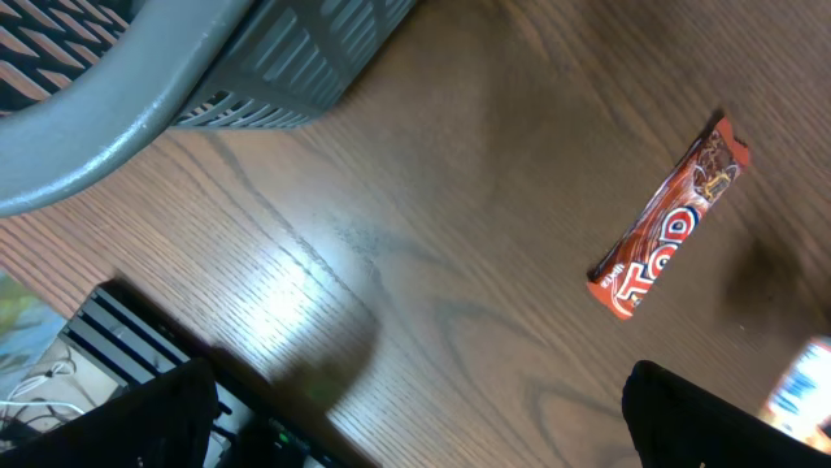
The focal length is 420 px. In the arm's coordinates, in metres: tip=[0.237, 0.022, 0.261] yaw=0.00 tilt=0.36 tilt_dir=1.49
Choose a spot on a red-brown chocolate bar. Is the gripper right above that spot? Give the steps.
Red-brown chocolate bar: at (714, 161)
Where the gripper would land: (409, 241)
Gap right in the image ≈ 0.257 m
Gap up in the image ≈ 0.071 m
Image right, in the arm's axes = (cos(yaw), sin(yaw)) = (cos(0.00), sin(0.00)) = (1.000, 0.000)
Image up, in the arm's axes = (-sin(yaw), cos(yaw)) = (0.000, 1.000)
Move = gap right × image right + gap up × image up = 0.257 × (1.000, 0.000) + 0.071 × (0.000, 1.000) = (0.257, 0.071) m
Target = tip + move = (0.237, 0.022) + (0.257, 0.071) = (0.494, 0.093) m
Distance to move = √(0.257² + 0.071²) = 0.267 m
Lined up (within 0.02 m)? 0.267 ≥ 0.02, so no
